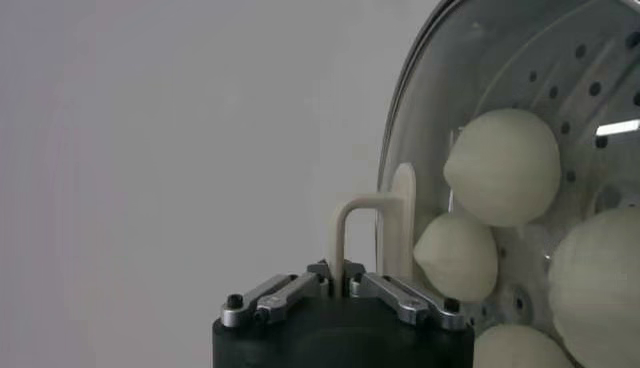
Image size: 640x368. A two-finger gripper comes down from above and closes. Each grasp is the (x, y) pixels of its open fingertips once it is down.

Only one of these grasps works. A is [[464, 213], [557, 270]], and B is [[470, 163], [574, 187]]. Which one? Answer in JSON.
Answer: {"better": "B", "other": "slips"}

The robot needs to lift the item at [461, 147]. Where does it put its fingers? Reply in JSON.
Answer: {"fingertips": [[500, 240], [514, 97]]}

